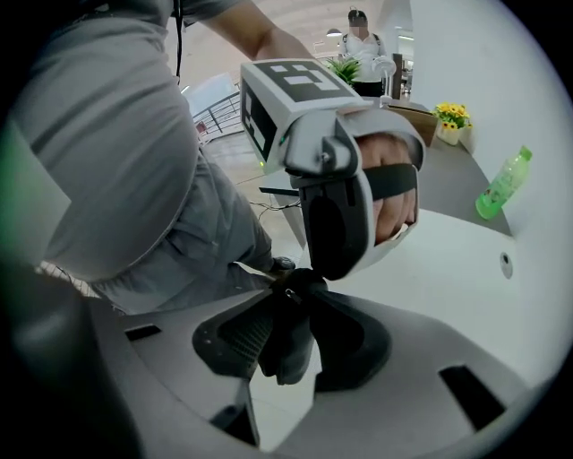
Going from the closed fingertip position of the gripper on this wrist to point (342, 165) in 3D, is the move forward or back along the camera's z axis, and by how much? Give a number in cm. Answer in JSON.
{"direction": "back", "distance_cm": 2.2}

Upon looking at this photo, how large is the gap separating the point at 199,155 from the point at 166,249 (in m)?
0.20

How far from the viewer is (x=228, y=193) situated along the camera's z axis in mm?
323

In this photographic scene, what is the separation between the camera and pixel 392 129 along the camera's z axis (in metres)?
0.08

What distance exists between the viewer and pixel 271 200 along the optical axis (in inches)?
56.13

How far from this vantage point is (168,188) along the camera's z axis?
147 millimetres

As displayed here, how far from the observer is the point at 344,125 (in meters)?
0.08

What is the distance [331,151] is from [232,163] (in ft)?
8.44

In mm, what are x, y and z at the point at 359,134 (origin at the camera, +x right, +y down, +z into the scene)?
(54, -70, 86)

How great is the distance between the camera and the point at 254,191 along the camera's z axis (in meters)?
1.58

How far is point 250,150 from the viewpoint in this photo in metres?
2.27

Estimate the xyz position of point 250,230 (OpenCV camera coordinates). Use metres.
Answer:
(-0.121, 0.015, 0.405)

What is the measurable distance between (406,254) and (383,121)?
0.22 metres

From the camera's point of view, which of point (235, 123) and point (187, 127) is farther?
point (235, 123)

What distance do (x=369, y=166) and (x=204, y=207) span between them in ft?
0.85

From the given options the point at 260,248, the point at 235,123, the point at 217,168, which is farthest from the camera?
the point at 235,123

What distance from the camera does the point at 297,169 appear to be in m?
0.10

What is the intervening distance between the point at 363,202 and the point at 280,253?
3.365 ft

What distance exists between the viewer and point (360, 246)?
10.3 cm

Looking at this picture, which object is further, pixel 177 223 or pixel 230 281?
pixel 230 281

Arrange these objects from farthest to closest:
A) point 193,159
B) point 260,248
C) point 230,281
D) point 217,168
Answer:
point 260,248, point 230,281, point 217,168, point 193,159

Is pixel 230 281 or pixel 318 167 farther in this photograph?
pixel 230 281

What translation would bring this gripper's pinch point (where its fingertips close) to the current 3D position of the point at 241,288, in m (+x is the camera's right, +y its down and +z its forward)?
(-0.143, 0.141, 0.278)

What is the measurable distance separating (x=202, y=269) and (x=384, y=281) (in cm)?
33.8

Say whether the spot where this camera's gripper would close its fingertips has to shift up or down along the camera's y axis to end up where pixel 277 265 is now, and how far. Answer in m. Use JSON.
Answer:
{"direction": "down", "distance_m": 0.222}

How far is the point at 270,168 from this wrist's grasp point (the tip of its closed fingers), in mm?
121

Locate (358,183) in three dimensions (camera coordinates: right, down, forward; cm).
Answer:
(4.9, -3.0, 8.9)
